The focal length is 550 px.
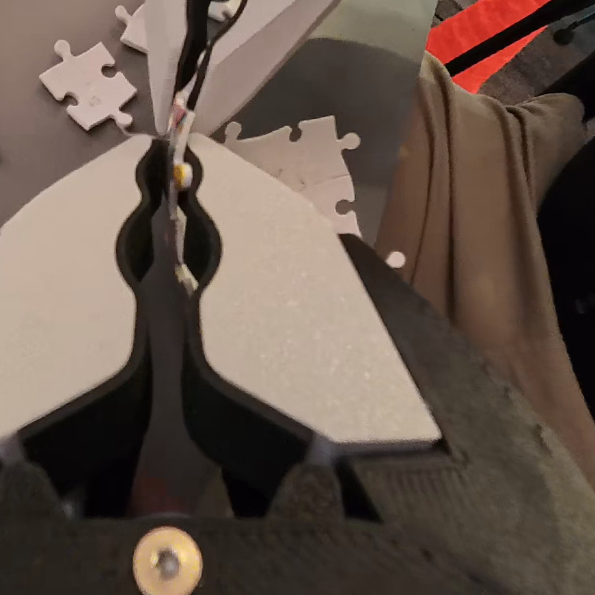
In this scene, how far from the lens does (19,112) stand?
15.5cm

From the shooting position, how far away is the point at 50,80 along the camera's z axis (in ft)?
0.531

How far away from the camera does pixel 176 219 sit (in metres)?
0.144

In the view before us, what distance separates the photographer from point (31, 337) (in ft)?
0.235

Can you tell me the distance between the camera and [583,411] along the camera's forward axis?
288 mm

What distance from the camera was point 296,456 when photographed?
7.1 cm

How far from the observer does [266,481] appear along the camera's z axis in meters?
0.078

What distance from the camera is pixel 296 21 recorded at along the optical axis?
4.91 inches

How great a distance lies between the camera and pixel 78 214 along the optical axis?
9.1cm

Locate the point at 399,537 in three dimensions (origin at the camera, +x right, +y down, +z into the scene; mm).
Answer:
(8, 21, 60)
